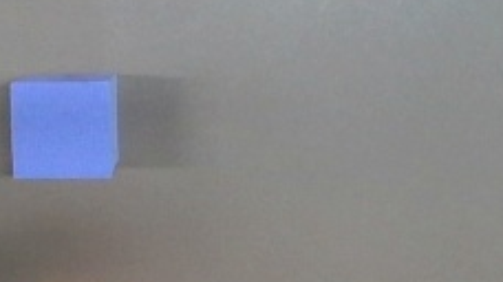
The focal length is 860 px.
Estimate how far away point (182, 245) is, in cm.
59.2
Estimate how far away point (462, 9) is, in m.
0.560
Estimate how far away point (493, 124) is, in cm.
57.2
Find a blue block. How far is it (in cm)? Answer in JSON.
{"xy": [60, 117], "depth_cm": 51.9}
